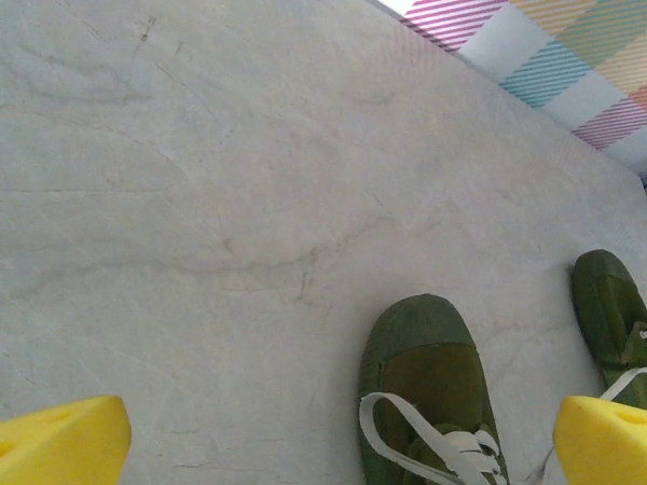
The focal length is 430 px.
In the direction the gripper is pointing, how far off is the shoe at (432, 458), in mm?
89
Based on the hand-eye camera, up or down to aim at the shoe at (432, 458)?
down
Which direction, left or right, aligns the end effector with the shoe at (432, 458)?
right
